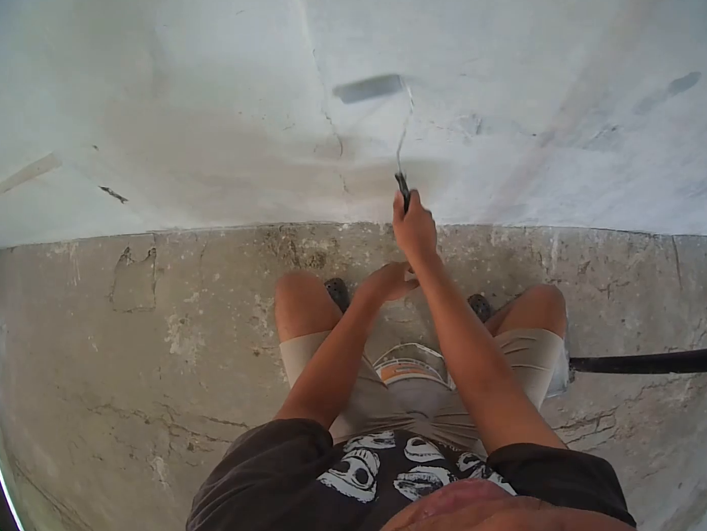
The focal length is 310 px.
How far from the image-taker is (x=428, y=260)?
1.740ft

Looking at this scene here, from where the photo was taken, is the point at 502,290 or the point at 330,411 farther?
the point at 502,290

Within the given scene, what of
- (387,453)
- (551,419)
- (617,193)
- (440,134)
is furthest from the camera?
(551,419)

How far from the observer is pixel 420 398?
67.5 centimetres

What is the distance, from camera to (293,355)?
0.56 metres

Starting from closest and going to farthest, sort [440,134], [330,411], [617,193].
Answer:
1. [330,411]
2. [440,134]
3. [617,193]

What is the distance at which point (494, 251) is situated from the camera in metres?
1.11

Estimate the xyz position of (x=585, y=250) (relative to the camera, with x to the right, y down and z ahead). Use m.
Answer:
(0.984, -0.057, 1.057)

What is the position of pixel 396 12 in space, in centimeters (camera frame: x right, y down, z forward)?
(6.0, -36.8, 34.1)

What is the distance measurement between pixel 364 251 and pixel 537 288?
0.66 m

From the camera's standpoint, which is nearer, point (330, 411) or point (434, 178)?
point (330, 411)

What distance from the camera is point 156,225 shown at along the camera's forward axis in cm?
117.5

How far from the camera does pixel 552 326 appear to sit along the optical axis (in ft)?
1.68

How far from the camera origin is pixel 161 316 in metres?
1.10

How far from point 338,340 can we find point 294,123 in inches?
17.67

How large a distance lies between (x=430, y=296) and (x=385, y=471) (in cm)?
29.0

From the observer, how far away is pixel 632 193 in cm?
77.9

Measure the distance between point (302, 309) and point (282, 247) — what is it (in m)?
0.65

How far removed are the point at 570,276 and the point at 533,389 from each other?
0.82 m

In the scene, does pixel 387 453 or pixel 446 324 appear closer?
pixel 387 453

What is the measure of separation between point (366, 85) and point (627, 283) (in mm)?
1417

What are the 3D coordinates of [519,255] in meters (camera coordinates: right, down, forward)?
(0.645, -0.036, 1.096)

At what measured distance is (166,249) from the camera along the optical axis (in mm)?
1183
